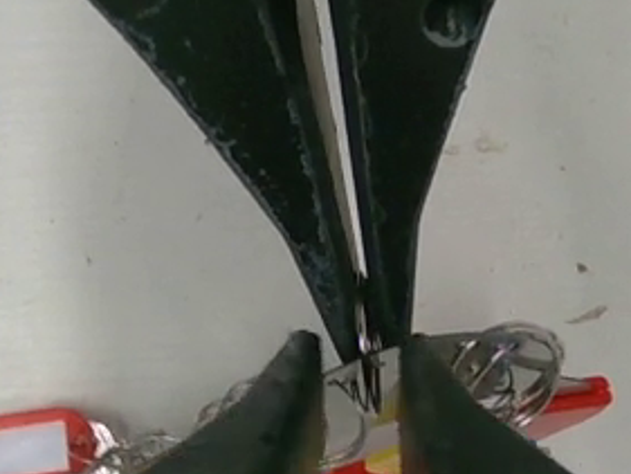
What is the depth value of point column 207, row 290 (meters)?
0.278 m or so.
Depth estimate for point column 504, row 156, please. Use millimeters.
297 mm or so.
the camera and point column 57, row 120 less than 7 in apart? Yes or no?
No.
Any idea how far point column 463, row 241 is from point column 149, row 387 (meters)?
Looks like 0.112 m.
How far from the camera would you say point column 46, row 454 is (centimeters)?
26.4 cm.
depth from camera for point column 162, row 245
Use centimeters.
I'd estimate 27.9 cm.
